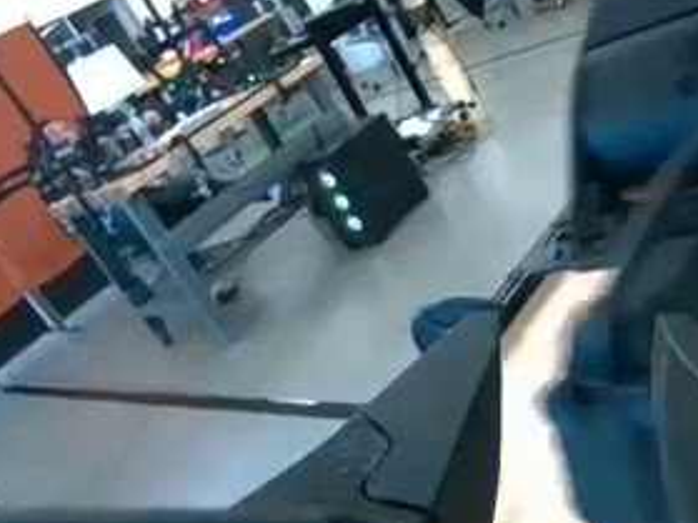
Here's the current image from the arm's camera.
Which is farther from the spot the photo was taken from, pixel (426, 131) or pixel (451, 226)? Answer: pixel (426, 131)
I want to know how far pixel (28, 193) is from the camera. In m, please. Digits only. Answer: 4.2
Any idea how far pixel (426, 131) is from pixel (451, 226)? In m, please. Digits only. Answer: 1.1
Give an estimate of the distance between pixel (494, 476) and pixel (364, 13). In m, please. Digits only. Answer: 4.5
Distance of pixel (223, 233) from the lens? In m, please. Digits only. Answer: 4.1
